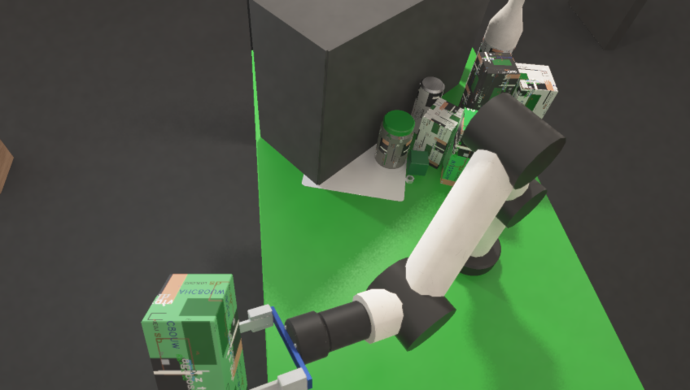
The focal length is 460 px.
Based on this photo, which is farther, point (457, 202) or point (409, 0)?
point (409, 0)

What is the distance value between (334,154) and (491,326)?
0.432 meters

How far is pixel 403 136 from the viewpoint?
916 mm

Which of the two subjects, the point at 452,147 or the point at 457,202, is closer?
the point at 457,202

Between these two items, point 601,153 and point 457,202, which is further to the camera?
point 601,153

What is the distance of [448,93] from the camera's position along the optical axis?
1.165 metres

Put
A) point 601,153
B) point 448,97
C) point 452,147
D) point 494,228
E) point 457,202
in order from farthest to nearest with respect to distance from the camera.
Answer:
point 601,153, point 448,97, point 452,147, point 494,228, point 457,202

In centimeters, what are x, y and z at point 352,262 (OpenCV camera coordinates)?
(1.4, 12.6, 85.2)

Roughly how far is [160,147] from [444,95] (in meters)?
1.308

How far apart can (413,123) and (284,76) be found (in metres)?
0.276

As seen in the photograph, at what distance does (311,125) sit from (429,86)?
291 millimetres

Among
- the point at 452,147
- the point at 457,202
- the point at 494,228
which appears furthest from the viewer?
the point at 452,147

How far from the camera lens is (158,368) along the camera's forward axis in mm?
454

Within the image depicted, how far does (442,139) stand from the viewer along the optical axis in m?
0.941

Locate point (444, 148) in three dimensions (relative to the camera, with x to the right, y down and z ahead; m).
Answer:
(0.208, -0.097, 0.953)

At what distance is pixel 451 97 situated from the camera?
1156mm

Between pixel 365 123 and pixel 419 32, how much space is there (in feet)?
0.660

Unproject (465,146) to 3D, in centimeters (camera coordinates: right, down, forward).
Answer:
(23.2, -9.4, 88.6)

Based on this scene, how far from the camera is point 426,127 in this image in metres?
0.945

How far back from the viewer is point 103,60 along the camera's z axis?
7.375 ft

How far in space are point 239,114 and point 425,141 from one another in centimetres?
134.3

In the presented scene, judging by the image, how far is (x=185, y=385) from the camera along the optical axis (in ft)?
1.523

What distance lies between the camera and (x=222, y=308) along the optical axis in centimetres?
45.7
